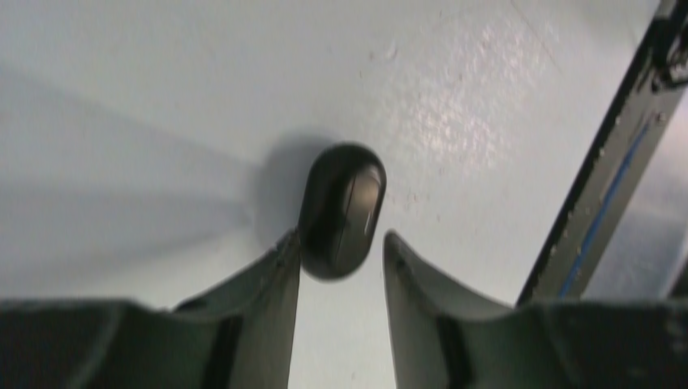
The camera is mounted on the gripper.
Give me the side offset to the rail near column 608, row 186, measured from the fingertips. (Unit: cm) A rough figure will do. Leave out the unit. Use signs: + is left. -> -27
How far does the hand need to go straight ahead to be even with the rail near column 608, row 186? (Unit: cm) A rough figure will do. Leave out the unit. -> 16
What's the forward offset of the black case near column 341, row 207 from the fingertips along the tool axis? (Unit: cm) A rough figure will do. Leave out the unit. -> 1
